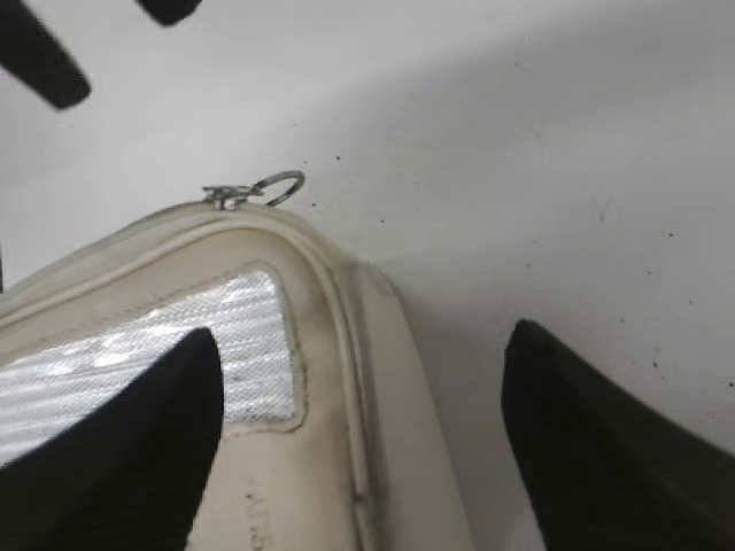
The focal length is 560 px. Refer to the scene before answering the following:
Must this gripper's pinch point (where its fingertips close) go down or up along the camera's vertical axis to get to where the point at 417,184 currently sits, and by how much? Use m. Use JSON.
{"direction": "up", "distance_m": 0.062}

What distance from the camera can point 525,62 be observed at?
0.945ft

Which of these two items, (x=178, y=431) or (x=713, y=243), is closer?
(x=178, y=431)

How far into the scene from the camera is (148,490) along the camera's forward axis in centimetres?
8.5

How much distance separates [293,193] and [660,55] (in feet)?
0.640

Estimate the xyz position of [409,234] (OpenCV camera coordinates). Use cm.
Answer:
(2.0, -1.0, 29.2)

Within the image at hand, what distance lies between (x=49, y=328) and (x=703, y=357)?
338mm

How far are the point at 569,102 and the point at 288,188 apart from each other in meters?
0.151

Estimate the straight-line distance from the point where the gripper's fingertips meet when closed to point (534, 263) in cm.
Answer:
17.6

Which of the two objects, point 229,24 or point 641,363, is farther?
point 229,24

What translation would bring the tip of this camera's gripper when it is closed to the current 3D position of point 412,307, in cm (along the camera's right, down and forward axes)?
(2.3, 0.1, 16.5)

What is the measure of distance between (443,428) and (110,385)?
0.181 metres

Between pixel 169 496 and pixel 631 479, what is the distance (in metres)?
0.070

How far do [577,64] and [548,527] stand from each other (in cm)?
24.1

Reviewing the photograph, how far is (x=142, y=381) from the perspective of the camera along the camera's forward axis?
0.310 feet

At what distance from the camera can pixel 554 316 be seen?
0.890 feet

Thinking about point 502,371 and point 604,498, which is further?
point 502,371

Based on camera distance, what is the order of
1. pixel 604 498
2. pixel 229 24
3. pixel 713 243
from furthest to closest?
pixel 229 24 > pixel 713 243 > pixel 604 498

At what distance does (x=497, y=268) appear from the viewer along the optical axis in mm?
280

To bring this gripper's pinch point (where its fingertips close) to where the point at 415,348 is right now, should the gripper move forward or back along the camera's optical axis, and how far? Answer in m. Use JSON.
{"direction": "forward", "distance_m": 0.161}

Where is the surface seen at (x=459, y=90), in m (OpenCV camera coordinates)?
(0.047, -0.086, 0.294)

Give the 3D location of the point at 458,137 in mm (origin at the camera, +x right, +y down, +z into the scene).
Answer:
(46, -61, 291)

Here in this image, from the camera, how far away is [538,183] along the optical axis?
0.919ft

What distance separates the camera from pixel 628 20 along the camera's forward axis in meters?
0.278

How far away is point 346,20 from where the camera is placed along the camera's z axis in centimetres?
31.3

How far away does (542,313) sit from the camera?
0.273m

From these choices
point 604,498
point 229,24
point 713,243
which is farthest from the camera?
point 229,24
